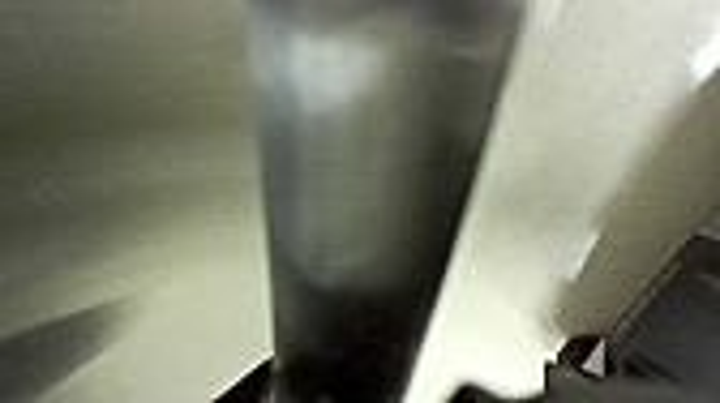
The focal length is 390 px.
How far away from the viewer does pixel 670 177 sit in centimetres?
65.4

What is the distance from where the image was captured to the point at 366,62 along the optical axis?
0.182 ft

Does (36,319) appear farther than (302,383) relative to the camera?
Yes

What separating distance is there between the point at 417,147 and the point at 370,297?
0.099 feet

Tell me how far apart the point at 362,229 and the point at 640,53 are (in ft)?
2.462

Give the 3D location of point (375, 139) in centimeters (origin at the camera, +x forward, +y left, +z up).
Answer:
(6.1, -0.2, 1.0)

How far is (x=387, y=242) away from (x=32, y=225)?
14.9 centimetres

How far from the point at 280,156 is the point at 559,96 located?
0.721 meters

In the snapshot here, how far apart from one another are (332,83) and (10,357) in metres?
0.199

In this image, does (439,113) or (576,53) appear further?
(576,53)

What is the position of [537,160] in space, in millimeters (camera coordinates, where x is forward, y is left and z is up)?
(696, -322, 72)

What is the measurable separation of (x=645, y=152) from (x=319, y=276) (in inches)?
30.12

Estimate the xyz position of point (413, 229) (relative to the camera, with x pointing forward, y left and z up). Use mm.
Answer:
(67, -9, -5)

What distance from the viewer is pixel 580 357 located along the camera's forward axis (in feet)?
2.432

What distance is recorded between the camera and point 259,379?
9.3 centimetres

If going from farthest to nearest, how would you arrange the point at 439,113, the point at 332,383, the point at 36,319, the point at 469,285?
the point at 469,285 → the point at 36,319 → the point at 332,383 → the point at 439,113

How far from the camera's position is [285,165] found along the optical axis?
0.215 ft

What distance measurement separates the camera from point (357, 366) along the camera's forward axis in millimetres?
81

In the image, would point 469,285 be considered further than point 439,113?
Yes

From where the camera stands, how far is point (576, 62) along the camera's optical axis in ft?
2.125

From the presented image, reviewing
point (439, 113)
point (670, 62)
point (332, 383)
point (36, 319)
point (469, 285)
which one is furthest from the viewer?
point (469, 285)

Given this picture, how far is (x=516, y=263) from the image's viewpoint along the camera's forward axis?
0.759 metres

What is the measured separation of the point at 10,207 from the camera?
141 mm
